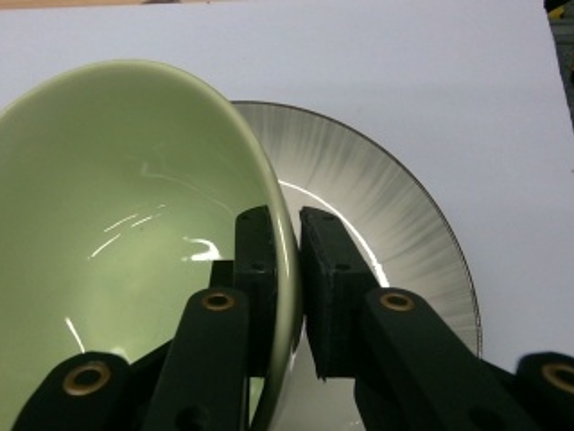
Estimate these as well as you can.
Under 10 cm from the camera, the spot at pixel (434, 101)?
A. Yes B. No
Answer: B
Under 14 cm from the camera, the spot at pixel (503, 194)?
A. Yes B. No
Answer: B
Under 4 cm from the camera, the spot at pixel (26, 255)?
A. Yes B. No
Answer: B
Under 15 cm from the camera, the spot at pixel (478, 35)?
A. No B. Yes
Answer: A
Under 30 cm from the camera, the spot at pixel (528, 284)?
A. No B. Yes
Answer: B
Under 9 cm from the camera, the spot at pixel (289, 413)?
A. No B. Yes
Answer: A
